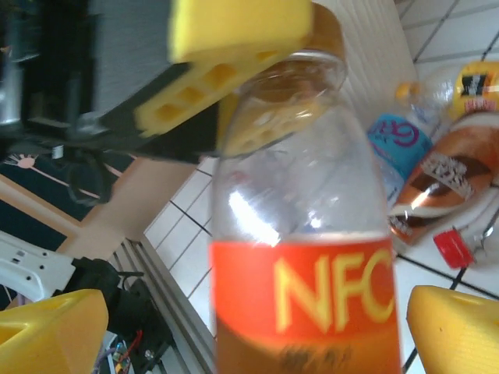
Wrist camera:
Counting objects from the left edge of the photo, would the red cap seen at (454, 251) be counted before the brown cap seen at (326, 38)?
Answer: No.
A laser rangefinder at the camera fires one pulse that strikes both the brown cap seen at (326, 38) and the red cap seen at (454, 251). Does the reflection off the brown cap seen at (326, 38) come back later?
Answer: No.
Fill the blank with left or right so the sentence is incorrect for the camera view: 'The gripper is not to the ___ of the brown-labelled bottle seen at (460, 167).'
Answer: Left.
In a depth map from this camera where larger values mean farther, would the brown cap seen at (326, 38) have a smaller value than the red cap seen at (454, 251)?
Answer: Yes.
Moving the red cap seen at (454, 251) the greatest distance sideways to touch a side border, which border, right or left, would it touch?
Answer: Left.
